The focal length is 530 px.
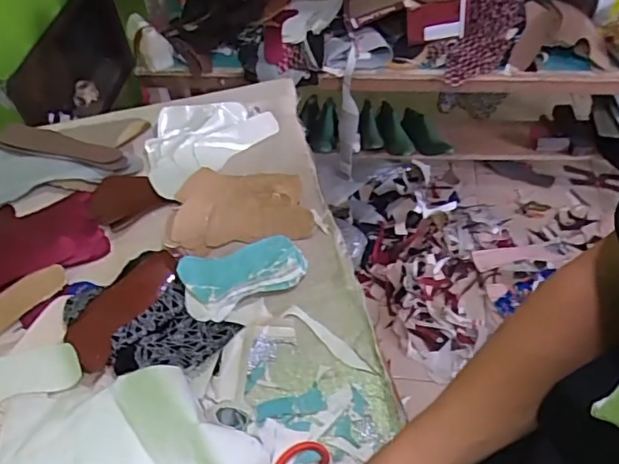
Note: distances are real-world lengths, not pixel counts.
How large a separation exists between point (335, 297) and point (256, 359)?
14.7 centimetres

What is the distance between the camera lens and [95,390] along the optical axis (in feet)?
2.264

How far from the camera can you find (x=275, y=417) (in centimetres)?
66.0

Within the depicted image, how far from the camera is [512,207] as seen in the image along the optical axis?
6.038ft

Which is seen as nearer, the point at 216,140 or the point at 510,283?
the point at 216,140

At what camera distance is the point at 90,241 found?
82.2 centimetres

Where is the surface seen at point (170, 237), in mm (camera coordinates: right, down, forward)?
(-215, 8, 823)

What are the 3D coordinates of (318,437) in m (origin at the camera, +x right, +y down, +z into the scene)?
(0.011, 0.249, 0.645)

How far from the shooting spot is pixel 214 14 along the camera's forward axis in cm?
125.3

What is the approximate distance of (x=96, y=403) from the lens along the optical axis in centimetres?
66.2

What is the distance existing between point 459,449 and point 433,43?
1.085m

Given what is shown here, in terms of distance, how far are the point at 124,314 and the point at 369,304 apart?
979mm

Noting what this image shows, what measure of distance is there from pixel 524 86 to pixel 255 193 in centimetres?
78.8

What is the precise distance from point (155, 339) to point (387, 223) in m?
1.168

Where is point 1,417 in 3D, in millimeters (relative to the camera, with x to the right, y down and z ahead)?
(-383, 231, 659)

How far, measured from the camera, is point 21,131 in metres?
0.925

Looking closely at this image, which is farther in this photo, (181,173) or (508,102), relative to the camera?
(508,102)

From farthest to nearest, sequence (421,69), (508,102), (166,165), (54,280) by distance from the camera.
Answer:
(508,102), (421,69), (166,165), (54,280)

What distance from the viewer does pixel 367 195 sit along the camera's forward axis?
6.166 feet

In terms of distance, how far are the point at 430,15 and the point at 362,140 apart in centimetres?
47.4

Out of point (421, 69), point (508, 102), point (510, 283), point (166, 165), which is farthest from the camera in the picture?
point (508, 102)

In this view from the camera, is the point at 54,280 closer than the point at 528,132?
Yes

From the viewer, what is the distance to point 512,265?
1.675 meters
